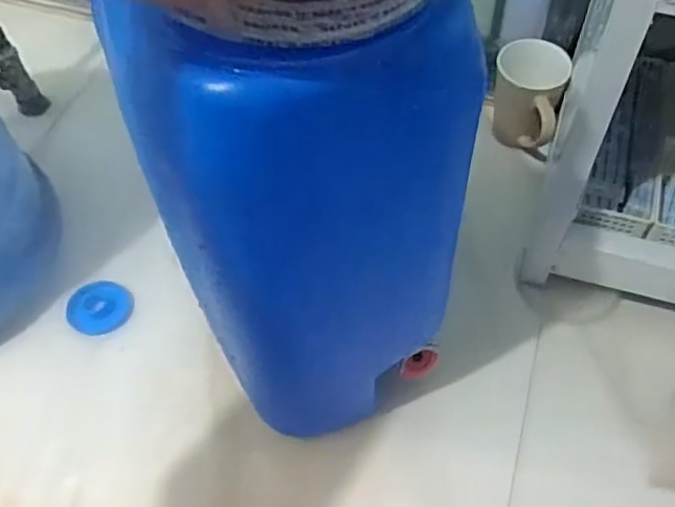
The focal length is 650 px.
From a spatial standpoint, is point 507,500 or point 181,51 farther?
point 507,500

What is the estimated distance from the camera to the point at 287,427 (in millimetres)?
543

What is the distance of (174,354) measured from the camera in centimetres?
62.1

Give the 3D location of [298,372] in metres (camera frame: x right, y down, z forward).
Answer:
(-0.028, 0.089, 0.483)

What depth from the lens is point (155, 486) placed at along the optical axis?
55.2cm

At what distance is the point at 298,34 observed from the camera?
241 mm

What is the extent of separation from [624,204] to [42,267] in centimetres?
57.9

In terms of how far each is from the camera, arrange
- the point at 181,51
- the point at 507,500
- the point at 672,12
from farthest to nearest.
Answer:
the point at 507,500 → the point at 672,12 → the point at 181,51

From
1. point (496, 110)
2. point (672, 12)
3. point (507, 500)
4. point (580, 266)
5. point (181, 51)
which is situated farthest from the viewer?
point (496, 110)

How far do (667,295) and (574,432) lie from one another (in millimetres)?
161

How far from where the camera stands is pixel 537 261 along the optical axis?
0.617m

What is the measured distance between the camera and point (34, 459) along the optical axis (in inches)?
22.80

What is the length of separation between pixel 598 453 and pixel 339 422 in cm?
22.7

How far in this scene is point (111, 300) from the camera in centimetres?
64.8

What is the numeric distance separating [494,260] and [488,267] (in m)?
0.012

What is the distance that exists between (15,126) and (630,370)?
737mm

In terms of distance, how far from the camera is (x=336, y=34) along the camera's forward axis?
0.243 meters

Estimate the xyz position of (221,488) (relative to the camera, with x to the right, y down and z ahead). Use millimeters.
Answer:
(-98, 199, 552)

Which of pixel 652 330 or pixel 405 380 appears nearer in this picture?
pixel 405 380

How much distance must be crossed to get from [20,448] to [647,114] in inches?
26.59

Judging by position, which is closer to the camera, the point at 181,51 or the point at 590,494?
the point at 181,51

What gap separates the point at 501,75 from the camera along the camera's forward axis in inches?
27.63

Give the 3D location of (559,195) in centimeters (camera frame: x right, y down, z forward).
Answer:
(18.4, -4.8, 52.4)
